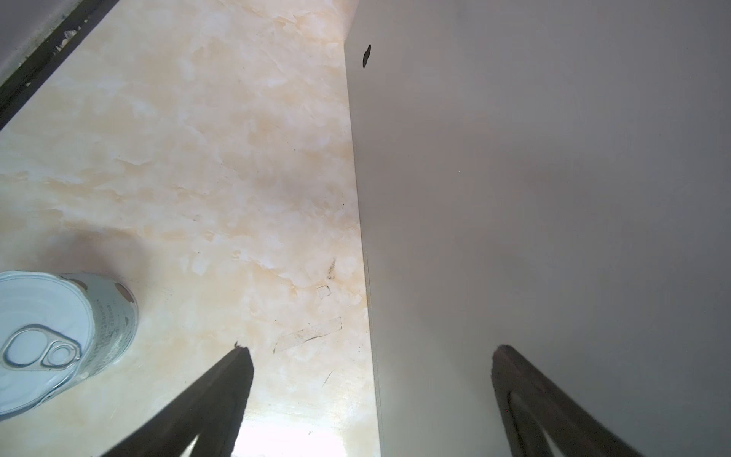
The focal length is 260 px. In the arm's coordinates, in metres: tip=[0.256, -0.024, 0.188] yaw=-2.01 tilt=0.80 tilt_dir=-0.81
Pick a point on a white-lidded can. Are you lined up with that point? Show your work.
White-lidded can: pixel (67, 316)
Where the gripper would land if lowered straight down: (304, 319)
Error right in the image ≈ -0.148 m
Error up in the image ≈ 0.012 m
Image right, in the arm's axes = (cos(yaw), sin(yaw)) = (cos(-2.01), sin(-2.01)) = (-0.425, -0.905)
Image up, in the arm's axes = (-sin(yaw), cos(yaw)) = (0.905, -0.425)
Move = error right * image right + error up * image up = -0.148 * (-0.425, -0.905) + 0.012 * (0.905, -0.425) = (0.074, 0.129) m
Target = tip + move = (0.256, -0.024) + (0.074, 0.129) = (0.330, 0.105) m
Distance to move = sqrt(0.074^2 + 0.129^2) = 0.149 m
Lined up (within 0.02 m)? 0.149 >= 0.02, so no
